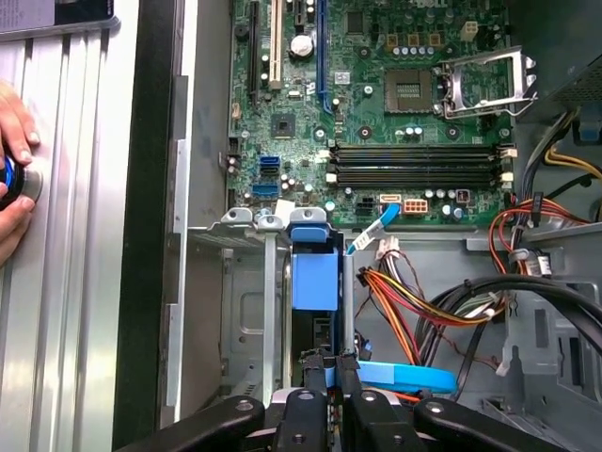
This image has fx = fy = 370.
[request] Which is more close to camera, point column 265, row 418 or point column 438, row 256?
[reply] Point column 265, row 418
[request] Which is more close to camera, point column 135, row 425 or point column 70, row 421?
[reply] Point column 135, row 425
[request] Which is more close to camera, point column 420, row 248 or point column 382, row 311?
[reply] Point column 382, row 311
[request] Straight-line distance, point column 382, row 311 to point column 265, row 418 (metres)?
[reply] 0.162 m
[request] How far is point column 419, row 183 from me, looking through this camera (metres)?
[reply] 0.315 m
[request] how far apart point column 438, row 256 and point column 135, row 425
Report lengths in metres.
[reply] 0.259 m
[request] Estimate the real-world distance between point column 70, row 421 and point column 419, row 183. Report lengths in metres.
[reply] 0.375 m
